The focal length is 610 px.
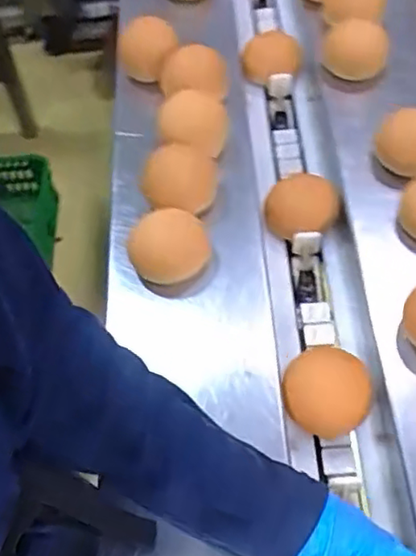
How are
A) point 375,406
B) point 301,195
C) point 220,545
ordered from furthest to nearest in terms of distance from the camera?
point 301,195 → point 375,406 → point 220,545

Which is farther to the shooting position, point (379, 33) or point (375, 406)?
point (379, 33)

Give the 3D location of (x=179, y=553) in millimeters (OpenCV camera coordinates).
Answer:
(-21, 206, 446)

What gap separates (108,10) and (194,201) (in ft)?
5.055

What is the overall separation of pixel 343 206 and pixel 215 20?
35.1cm

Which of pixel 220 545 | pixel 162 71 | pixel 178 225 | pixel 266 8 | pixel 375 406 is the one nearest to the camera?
pixel 220 545

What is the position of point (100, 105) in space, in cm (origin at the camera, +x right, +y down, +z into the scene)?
(-35.9, -57.1, 211.8)

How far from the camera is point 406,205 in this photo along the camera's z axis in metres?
0.642

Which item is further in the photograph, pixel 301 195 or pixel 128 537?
pixel 301 195

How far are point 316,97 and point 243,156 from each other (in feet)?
0.522

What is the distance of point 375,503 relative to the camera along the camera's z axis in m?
0.505

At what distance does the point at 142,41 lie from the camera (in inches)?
30.16

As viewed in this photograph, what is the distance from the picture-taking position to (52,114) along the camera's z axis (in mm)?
2182

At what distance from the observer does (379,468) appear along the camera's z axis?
1.705 feet

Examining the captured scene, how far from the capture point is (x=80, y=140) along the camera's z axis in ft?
6.885

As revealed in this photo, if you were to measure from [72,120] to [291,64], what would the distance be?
147.9cm

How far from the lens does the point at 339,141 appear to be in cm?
71.8

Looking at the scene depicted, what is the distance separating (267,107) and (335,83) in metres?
0.096

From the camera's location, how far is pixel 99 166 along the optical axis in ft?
6.677

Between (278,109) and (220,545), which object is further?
(278,109)

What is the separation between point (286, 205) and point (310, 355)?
183 mm

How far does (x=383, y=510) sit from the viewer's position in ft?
1.639

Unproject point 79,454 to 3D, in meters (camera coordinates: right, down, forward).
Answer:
(-0.096, 0.132, 0.454)
